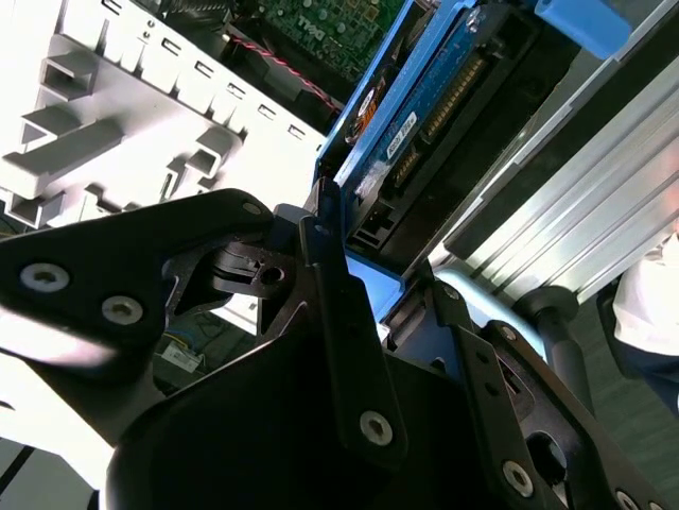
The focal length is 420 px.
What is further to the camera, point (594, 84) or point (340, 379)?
point (594, 84)

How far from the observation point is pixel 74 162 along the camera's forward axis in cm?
37.5

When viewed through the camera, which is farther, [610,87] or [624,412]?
[624,412]

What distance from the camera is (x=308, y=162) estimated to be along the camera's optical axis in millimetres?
454

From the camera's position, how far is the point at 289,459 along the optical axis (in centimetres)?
6.3

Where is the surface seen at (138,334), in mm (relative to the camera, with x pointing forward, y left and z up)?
(65, 31, -13)

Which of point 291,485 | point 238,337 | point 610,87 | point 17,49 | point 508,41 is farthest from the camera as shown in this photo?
point 238,337

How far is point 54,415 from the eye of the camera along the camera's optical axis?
64 millimetres

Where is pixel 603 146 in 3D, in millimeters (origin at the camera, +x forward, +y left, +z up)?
(424, -270, 108)

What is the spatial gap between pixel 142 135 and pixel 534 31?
17.13 inches

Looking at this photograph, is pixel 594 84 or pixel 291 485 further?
pixel 594 84

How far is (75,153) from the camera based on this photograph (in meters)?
0.382

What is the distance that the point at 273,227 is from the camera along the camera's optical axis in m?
0.112

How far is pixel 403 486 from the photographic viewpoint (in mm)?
66

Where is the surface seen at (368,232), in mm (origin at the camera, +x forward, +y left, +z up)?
(131, -10, 6)

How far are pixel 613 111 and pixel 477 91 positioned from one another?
0.189 meters

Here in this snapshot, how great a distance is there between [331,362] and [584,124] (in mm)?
250

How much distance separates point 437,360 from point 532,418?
0.087 ft

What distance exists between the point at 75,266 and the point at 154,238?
1.7cm

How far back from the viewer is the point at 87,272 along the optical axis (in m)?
0.070

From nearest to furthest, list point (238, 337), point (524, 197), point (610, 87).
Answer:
point (610, 87), point (524, 197), point (238, 337)

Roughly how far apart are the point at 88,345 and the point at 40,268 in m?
0.016

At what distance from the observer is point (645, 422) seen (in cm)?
170.0
